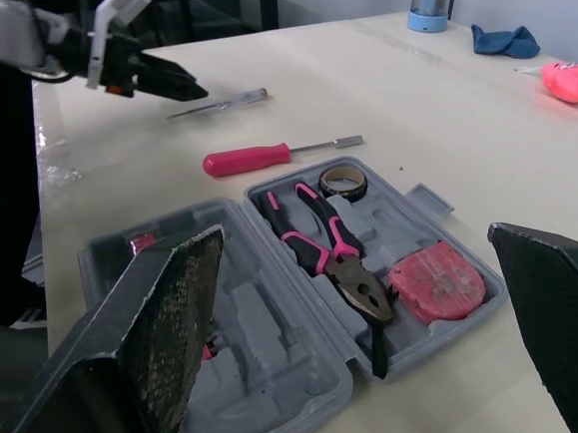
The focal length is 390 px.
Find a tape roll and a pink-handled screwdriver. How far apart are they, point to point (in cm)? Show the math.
Tape roll: pixel (351, 193), depth ≈ 33.4 cm
Pink-handled screwdriver: pixel (232, 163), depth ≈ 37.7 cm
Difference across the image ≈ 11.7 cm
Depth difference = 37.7 - 33.4 = 4.3 cm
Distance = √(difference across the image² + depth difference²) = √(11.7² + 4.3²) = 12.5 cm
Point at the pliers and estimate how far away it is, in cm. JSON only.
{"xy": [355, 283], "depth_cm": 26.3}
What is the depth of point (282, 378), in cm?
22.2
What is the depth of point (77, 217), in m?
0.341
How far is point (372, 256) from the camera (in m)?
0.285
